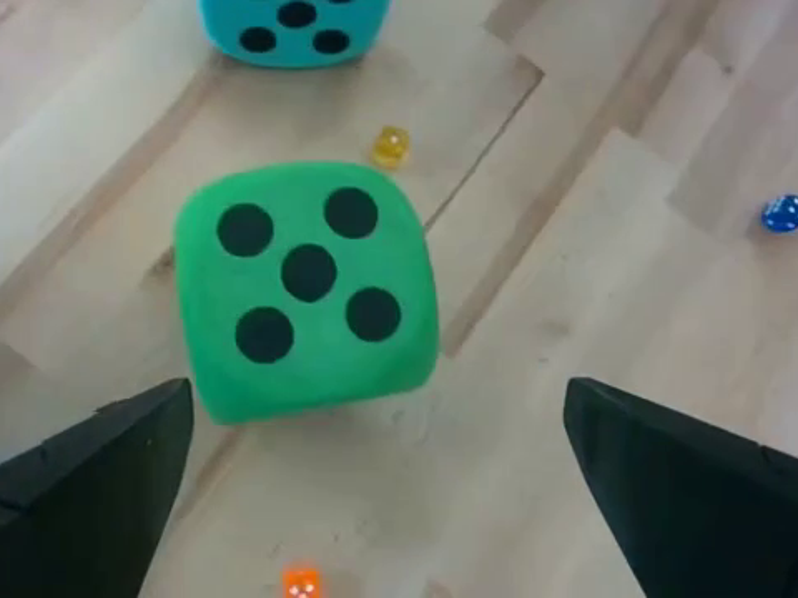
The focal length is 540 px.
The true width of the bright green die near (x=308, y=291) is 7.6 cm.
The distance from the camera to the bright green die near (x=308, y=291) is 16.1 cm.
